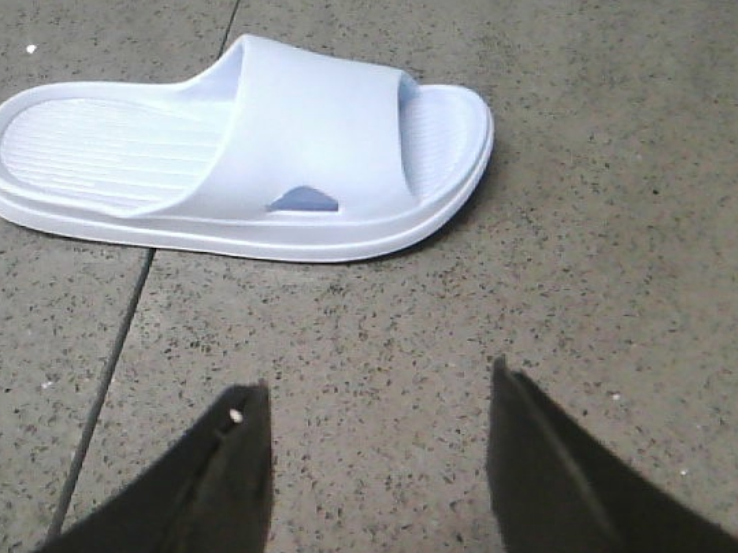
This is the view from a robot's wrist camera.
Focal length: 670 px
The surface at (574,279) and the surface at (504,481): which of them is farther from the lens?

The surface at (574,279), it's more distant.

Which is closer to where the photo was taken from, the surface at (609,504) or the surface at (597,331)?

Pretty sure it's the surface at (609,504).

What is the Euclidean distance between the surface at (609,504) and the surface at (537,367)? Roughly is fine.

They're about 0.20 metres apart.

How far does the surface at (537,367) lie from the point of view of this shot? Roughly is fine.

I'd estimate 0.27 metres.

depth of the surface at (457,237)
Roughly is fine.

Estimated at 0.31 metres.

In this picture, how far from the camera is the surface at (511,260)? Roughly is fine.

0.31 metres, roughly.

